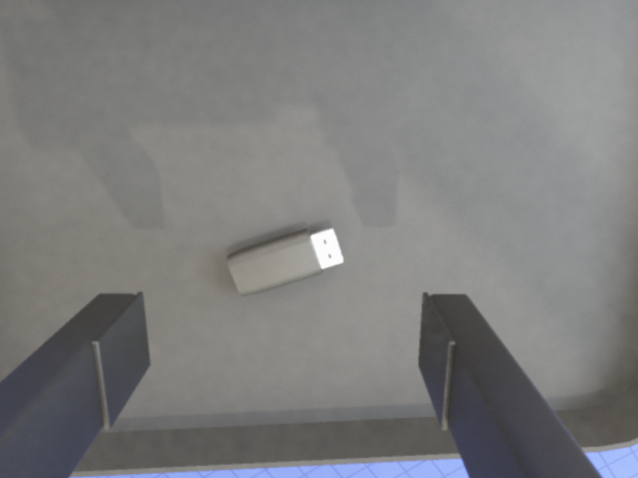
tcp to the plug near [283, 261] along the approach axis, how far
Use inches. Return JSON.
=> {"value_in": 2.1}
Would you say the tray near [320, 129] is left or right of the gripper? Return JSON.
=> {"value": "right"}
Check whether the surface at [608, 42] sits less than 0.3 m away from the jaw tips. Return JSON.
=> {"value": true}
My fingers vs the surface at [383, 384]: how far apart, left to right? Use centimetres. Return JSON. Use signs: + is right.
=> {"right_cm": 3.9}
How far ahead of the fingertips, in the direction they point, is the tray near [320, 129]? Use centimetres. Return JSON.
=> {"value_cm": 6.2}
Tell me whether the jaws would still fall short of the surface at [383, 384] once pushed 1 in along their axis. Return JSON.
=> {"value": true}
